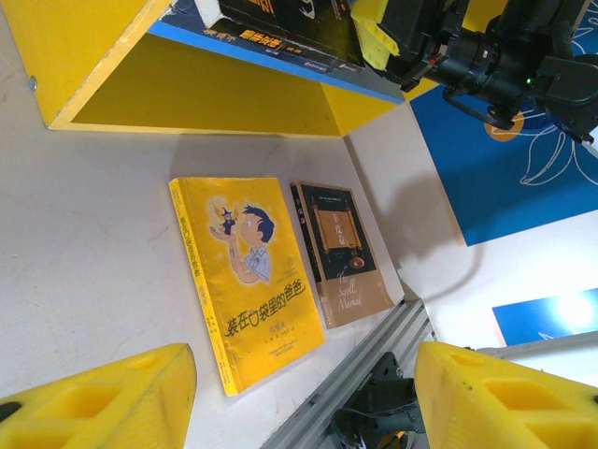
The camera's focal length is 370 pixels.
Seen from the wrist camera, the yellow book seen at <248, 271> is offset from the fingertips by 57 mm to the left.
Along the tool axis, the yellow book seen at <248, 271> sits beyond the tool tip by 255 mm.
